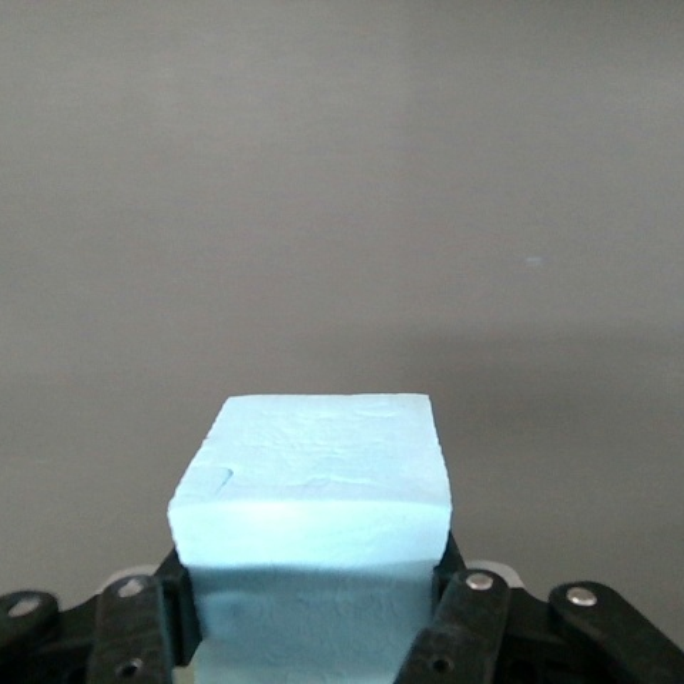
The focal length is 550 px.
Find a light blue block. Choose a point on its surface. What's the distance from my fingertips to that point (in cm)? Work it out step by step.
Where the fingertips would meet: at (323, 556), depth ≈ 16.4 cm
Light blue block: at (311, 506), depth ≈ 12.0 cm
Forward = object depth − fingertip depth = 12.0 − 16.4 = -4.4 cm
Right of the fingertips ≈ 0.0 cm
Down from the fingertips ≈ -2.8 cm
Distance = √(forward² + right² + down²) = √((-4.4)² + 0.0² + (-2.8)²) = 5.2 cm
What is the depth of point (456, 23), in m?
0.476
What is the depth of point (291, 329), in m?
0.551
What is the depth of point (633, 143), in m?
0.503
